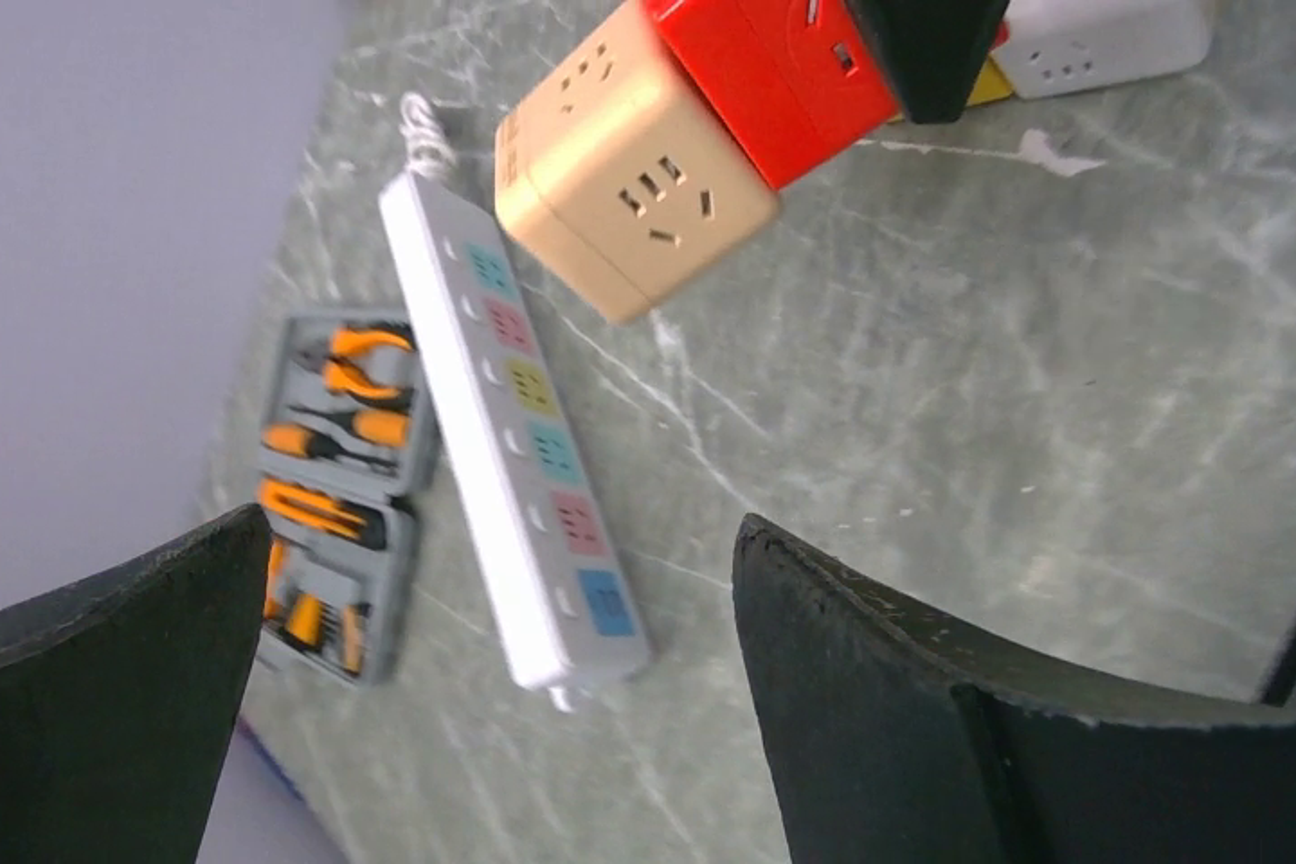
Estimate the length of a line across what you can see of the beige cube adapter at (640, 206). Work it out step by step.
Actual span ≈ 6.8 cm
Edges: (545, 80), (692, 275)
Span in the image = √((692 - 545)² + (275 - 80)²) = 244 px
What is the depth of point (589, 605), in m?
0.363
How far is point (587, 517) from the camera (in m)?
0.404
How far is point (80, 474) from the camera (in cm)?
66.2
